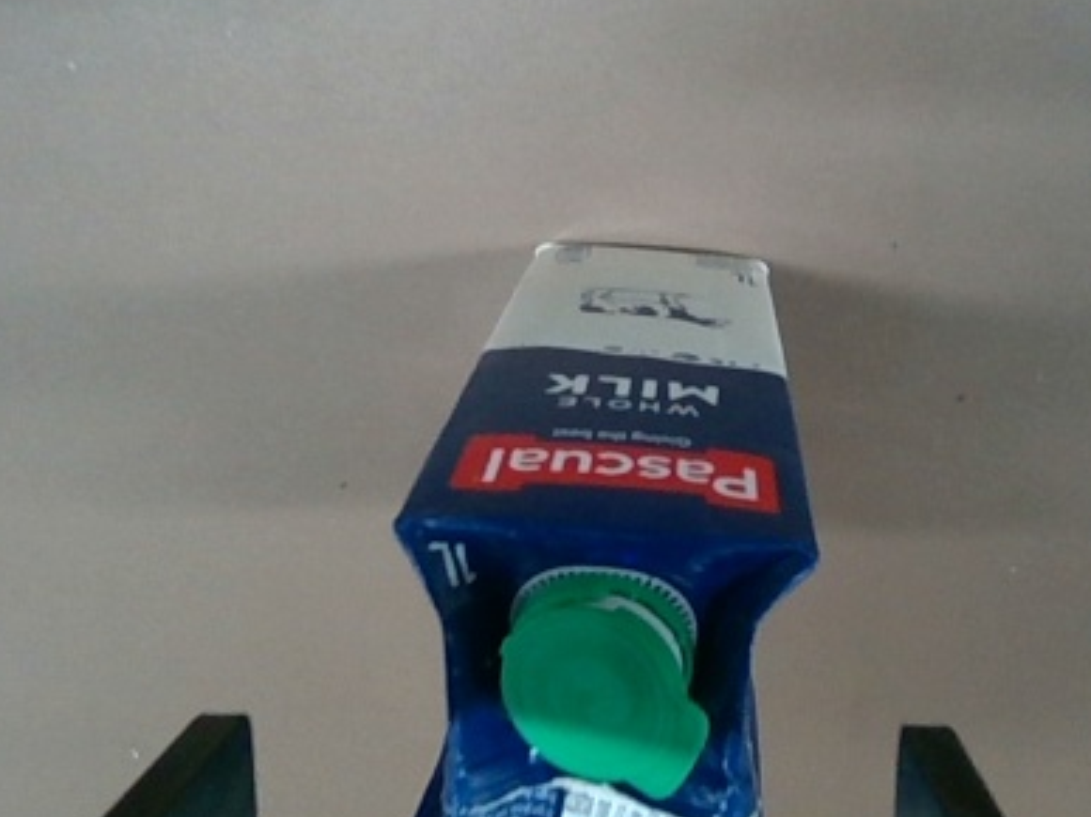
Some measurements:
Is the green cap located at column 596, row 657 too wide to fit between gripper fingers that open to 5 centimeters?
No

Does the dark-blue gable-top milk carton located at column 601, row 528 need to move down or up in the image so that it reaches the green cap located at column 596, row 657?
down

